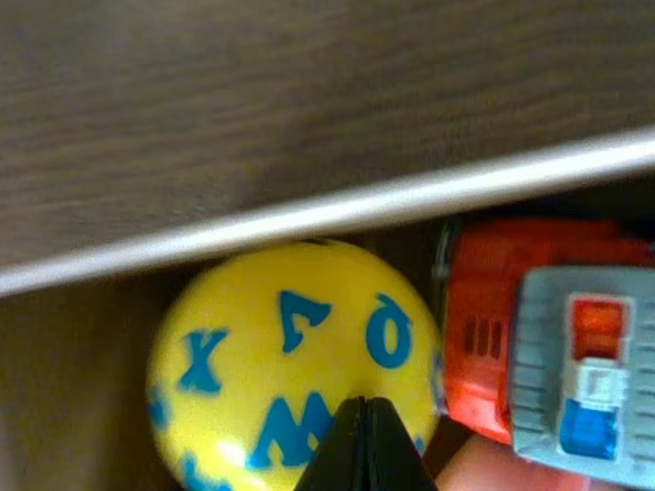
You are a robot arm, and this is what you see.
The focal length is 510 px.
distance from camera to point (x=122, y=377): 20.3 cm
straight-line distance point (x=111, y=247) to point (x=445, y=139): 13.0 cm
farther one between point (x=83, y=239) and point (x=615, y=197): Point (x=83, y=239)
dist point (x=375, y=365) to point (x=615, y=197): 9.6 cm
